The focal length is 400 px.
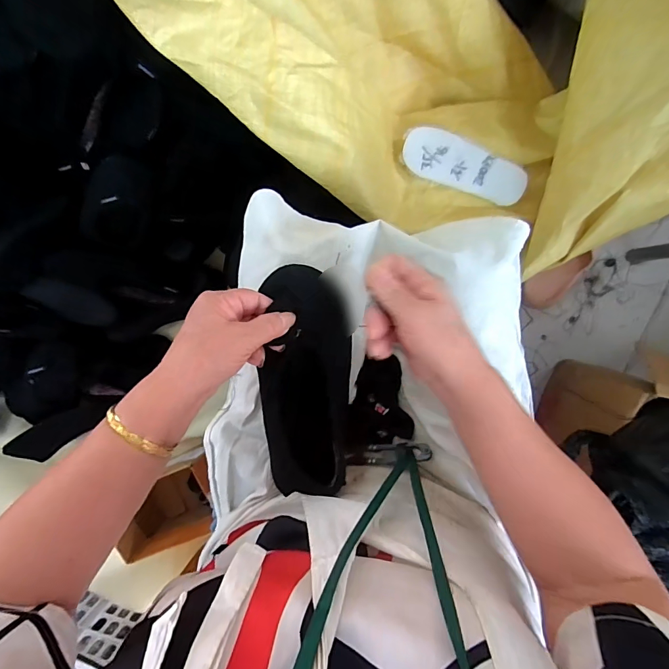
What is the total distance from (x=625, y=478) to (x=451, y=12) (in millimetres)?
689

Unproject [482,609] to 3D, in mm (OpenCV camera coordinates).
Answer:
(86, 159, 231)

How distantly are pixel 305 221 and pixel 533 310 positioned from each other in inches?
23.19

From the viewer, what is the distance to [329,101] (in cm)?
54.9

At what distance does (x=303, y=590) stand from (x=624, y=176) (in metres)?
0.575

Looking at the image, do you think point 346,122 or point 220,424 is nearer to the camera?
point 220,424

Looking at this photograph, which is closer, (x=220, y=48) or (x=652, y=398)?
(x=220, y=48)

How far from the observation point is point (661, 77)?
17.63 inches

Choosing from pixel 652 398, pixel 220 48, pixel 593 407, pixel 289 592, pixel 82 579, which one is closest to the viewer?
pixel 289 592

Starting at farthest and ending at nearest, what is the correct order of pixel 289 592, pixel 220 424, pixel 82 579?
pixel 220 424, pixel 82 579, pixel 289 592

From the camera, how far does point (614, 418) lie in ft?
1.889

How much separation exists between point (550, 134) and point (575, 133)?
0.114 m

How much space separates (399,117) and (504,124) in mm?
167

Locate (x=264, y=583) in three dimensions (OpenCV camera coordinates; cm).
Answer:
(-4.3, 15.2, 24.3)

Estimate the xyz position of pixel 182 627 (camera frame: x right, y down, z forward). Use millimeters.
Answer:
(-77, 148, 201)

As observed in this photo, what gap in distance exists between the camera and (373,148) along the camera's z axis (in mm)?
591

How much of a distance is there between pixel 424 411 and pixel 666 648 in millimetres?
237

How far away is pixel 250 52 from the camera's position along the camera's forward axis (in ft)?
1.644

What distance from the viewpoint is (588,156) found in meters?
0.515

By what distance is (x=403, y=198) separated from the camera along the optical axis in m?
0.631

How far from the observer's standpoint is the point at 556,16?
0.725 m

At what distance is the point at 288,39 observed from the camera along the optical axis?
20.19 inches

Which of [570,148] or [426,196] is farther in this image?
[426,196]
